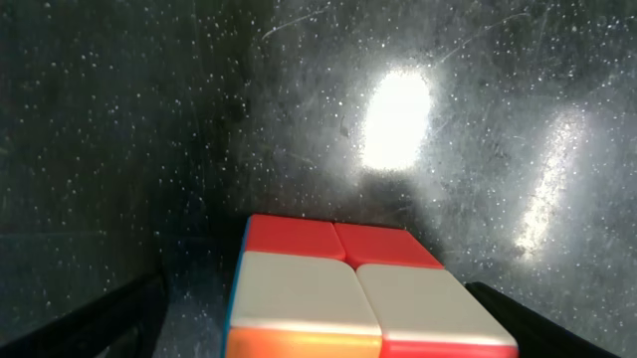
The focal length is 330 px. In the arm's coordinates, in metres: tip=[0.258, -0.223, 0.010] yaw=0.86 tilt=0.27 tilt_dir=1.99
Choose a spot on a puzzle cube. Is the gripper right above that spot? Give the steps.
Puzzle cube: at (342, 283)
Where the gripper would land: (314, 268)
Offset right in the picture: about 0.002 m
Offset up in the picture: about 0.018 m (measured parallel to the ground, though from here the point appears below the landing spot)
Picture right, in the arm's axes = (cos(yaw), sin(yaw)) = (cos(0.86), sin(0.86)) = (0.652, 0.758)
Picture up, in the arm's axes = (-sin(yaw), cos(yaw)) = (-0.758, 0.652)
Move = offset right * picture right + offset up * picture up = 0.002 * (0.652, 0.758) + 0.018 * (-0.758, 0.652) = (-0.012, 0.013) m
Goal = tip + move = (0.258, -0.223) + (-0.012, 0.013) = (0.246, -0.210) m
Distance to move = sqrt((-0.012)^2 + 0.013^2) = 0.018 m
Lined up (within 0.02 m)? 0.018 < 0.02, so yes
